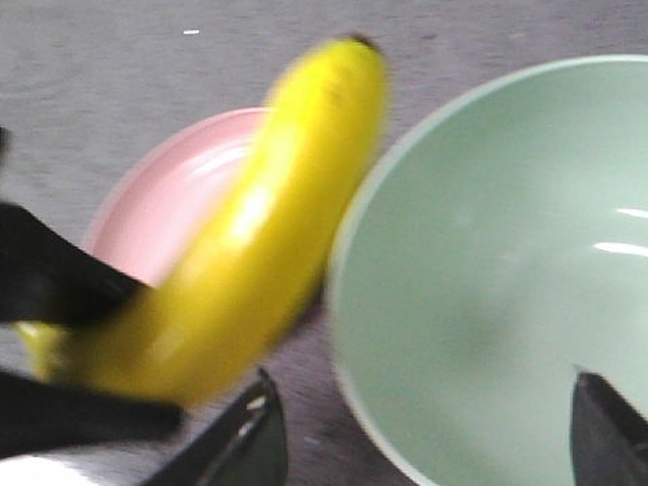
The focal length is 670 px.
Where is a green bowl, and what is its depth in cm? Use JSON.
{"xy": [628, 218], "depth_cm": 32.6}
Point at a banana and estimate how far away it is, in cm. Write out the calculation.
Position in the image: (181, 341)
Edge pixels: (92, 387), (384, 108)
Size in pixels = sqrt((384 - 92)^2 + (387 - 108)^2) = 404 px
Actual size ≈ 13.1 cm
Distance = focal length * actual size / size in pixels = 670 * 13.1 / 404 = 21.7 cm
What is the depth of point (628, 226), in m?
0.326
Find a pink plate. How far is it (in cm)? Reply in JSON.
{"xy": [147, 221], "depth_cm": 49.0}
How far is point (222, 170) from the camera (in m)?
0.495
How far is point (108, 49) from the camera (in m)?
0.697
